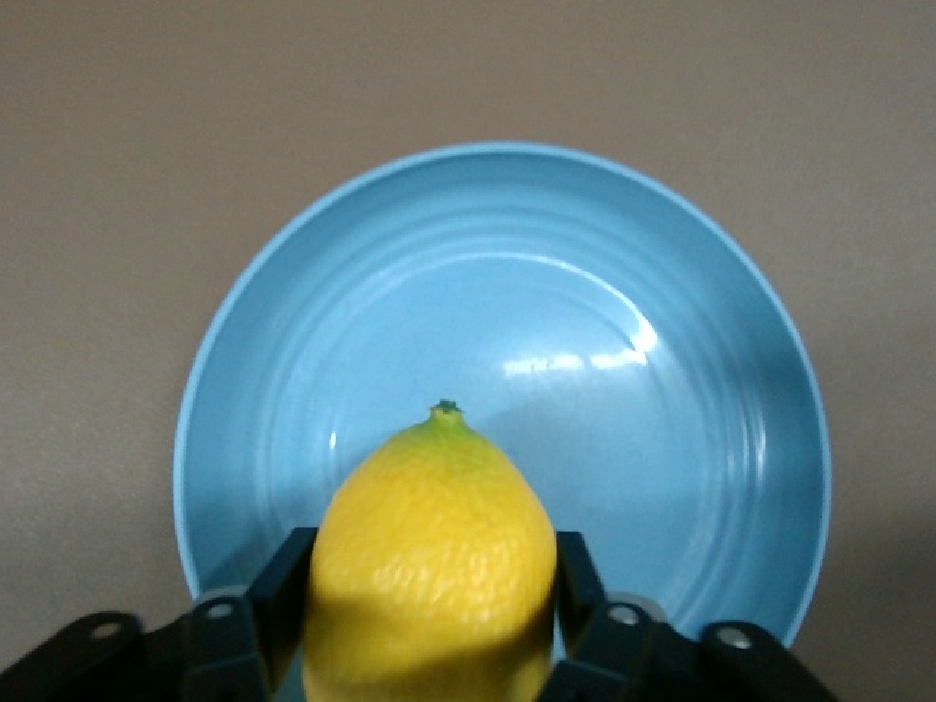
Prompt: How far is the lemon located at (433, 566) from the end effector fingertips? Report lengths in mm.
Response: About 54 mm straight-line.

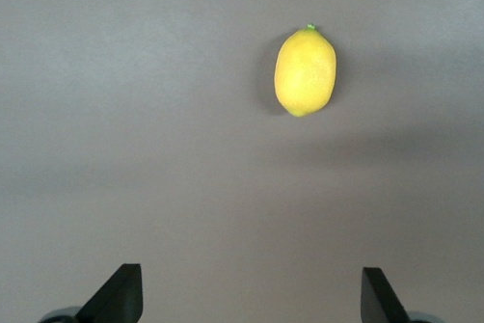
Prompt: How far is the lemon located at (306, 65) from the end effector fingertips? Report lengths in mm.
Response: About 248 mm straight-line.

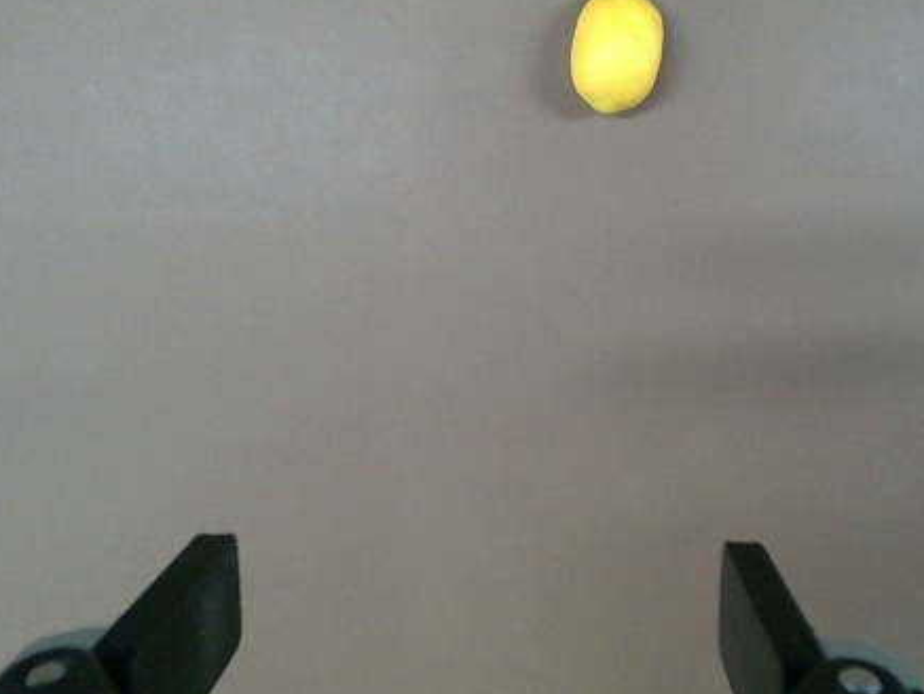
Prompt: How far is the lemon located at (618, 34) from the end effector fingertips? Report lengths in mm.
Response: About 443 mm straight-line.

